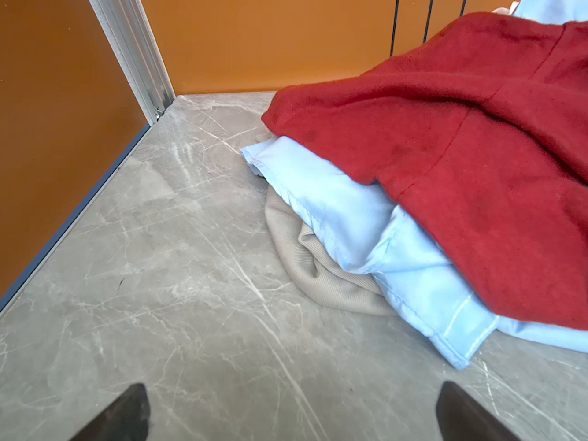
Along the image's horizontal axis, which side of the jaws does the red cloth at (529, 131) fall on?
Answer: Right.
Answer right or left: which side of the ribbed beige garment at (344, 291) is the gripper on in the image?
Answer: Left.
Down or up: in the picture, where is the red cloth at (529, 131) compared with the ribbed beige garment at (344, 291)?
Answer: Up.
